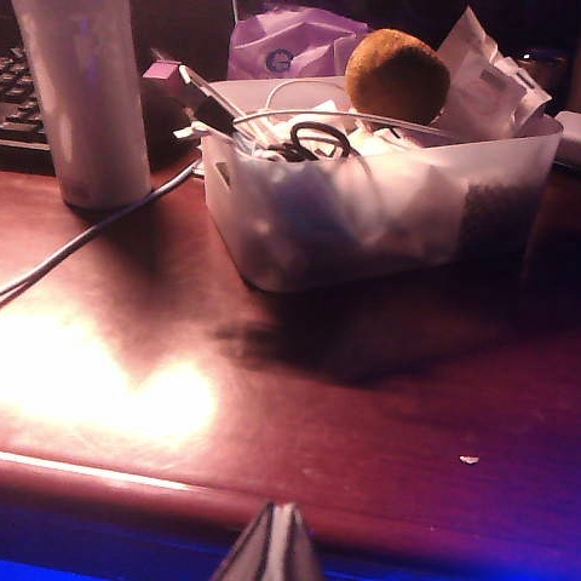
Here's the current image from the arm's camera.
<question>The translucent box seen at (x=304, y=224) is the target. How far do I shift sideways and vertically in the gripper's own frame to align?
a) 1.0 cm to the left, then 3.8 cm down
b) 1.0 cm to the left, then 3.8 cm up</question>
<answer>a) 1.0 cm to the left, then 3.8 cm down</answer>
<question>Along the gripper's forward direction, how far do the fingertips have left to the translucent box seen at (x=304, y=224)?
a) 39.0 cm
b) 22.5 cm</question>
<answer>b) 22.5 cm</answer>
